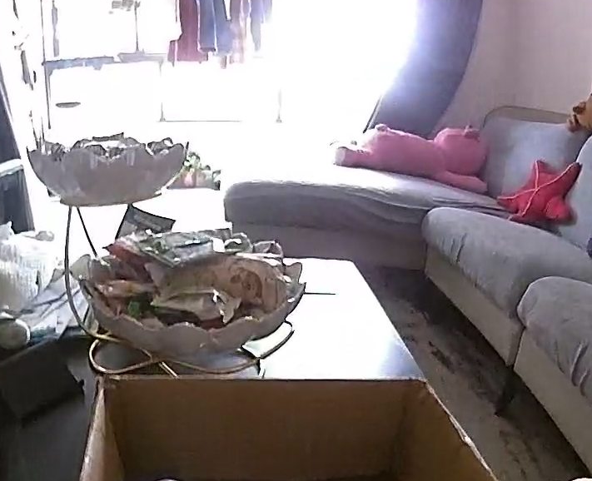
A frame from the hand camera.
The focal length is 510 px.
Depth comparison of pixel (x=356, y=3) and the open brown cardboard box at (x=300, y=469): the farther is pixel (x=356, y=3).
The camera sees pixel (x=54, y=122) at a depth of three hundred sixty-eight centimetres.
Looking through the camera, pixel (x=234, y=69) is about three hundred fifty-eight centimetres away.
Pixel (x=384, y=19) has a depth from the camera of two hundred ninety-four centimetres.
As for pixel (x=261, y=104) and pixel (x=145, y=321), the farther away is pixel (x=261, y=104).
The z-distance from the camera to pixel (x=425, y=191) is two hundred three centimetres.
